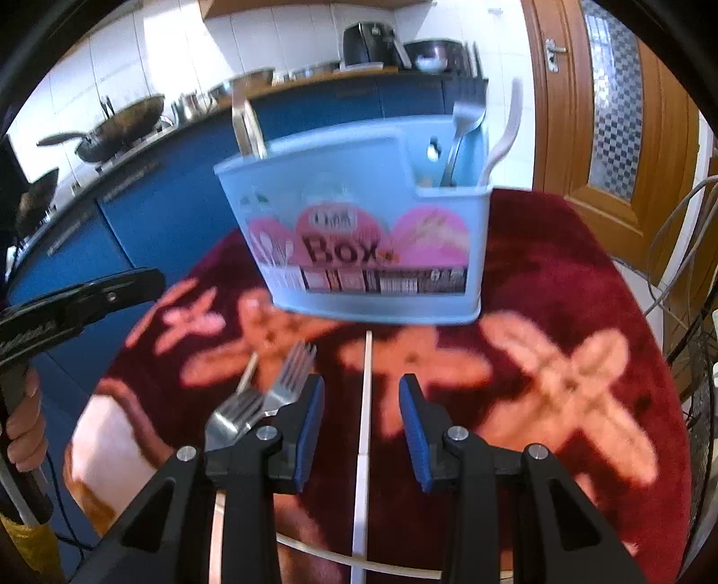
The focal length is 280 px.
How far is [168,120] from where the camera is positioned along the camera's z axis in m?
0.65

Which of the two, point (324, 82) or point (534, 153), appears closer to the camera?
point (324, 82)

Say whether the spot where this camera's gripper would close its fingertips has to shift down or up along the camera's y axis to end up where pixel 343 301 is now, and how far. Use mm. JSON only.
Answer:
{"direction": "up", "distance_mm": 45}

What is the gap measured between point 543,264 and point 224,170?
0.30 meters

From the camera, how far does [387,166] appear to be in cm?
13.3

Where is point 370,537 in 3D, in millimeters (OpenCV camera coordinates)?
(5, 114, 104)

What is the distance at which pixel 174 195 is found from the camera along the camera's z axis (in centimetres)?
48.6

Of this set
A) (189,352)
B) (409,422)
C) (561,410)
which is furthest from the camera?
(189,352)

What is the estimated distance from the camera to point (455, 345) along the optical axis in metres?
0.19

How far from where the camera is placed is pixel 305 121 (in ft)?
1.98

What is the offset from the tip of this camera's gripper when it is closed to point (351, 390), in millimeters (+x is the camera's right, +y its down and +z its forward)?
(-7, 14, 44)

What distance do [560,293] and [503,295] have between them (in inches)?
2.38

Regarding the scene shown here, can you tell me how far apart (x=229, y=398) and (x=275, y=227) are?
129 millimetres

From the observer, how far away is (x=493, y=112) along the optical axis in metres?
1.04

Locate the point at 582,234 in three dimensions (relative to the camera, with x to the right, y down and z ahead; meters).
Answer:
(0.287, -0.101, 0.259)

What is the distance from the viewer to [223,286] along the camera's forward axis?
0.30 m

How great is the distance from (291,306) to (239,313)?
58mm

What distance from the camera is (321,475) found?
0.13 meters

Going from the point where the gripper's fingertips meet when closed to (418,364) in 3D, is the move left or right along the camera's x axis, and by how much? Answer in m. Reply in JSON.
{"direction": "right", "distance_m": 0.038}

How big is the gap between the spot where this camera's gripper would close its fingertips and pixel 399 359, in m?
0.06

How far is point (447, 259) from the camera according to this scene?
0.556 feet

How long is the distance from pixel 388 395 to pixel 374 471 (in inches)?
1.95

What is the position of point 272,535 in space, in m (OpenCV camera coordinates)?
(-0.021, 0.052, 0.046)

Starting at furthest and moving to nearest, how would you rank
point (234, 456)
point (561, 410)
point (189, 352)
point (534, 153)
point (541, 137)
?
point (534, 153)
point (541, 137)
point (189, 352)
point (561, 410)
point (234, 456)

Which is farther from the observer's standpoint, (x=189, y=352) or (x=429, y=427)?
(x=189, y=352)

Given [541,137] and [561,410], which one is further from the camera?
[541,137]
